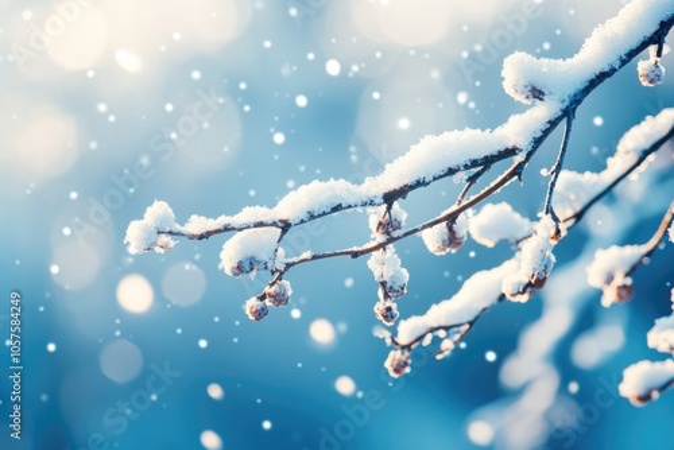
Query: The thin twig near (558, 167), length end to end? Report lengths in centimeters.
Result: I'd say 3.2cm.
Query: If you measured the frost on twig near (533, 263) with a tape, what would you get along its longest side? Report lengths in centimeters.
Result: I'd guess 2.8cm.
Query: Tell me the distance between the camera and the thin twig near (558, 167). Report lengths in centimeters.
Result: I'd say 17.4cm.
